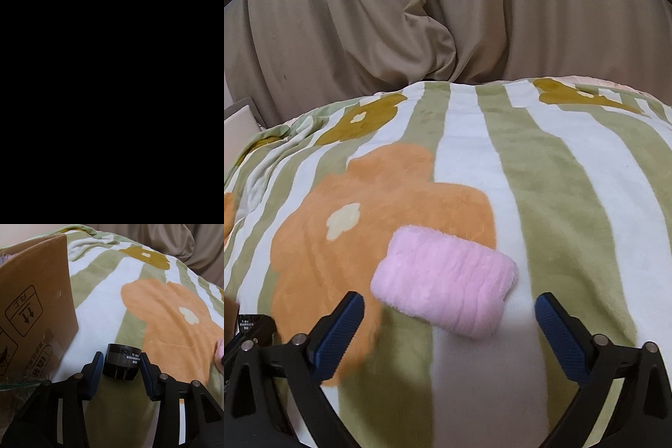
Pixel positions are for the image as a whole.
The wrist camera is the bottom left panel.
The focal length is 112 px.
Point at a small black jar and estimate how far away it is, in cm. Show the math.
Location: (122, 362)
Endpoints: (104, 358), (139, 365)
Span in the image = sqrt((139 - 104)**2 + (365 - 358)**2) = 36 px
Physical span ~ 3.4 cm
Depth = focal length * physical span / span in the image = 112 * 3.4 / 36 = 10.6 cm
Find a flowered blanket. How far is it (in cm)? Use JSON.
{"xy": [166, 317], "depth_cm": 16.6}
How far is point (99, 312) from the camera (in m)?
0.154
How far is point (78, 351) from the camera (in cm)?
11.4
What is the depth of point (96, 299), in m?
0.171
